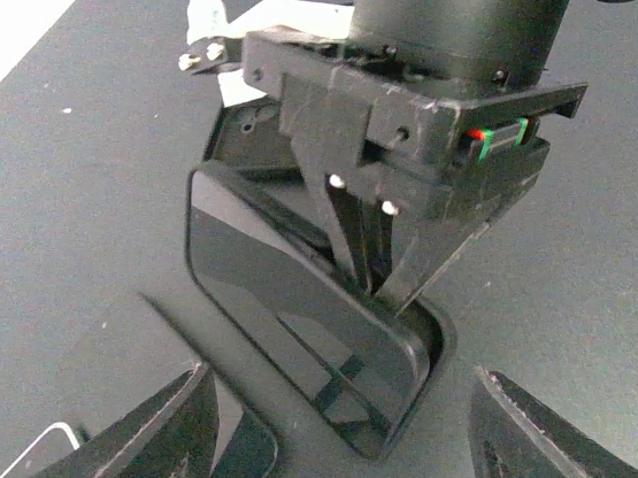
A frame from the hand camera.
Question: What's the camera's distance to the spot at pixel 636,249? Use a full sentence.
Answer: The scene depth at the spot at pixel 636,249 is 20.2 cm.

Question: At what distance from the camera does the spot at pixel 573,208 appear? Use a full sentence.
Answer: In this image, the depth of the spot at pixel 573,208 is roughly 22.2 cm.

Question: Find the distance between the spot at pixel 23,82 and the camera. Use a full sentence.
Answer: The camera is separated from the spot at pixel 23,82 by 47.6 cm.

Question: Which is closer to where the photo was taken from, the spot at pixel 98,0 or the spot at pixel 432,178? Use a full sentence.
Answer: Of the spot at pixel 98,0 and the spot at pixel 432,178, the camera is closer to the spot at pixel 432,178.

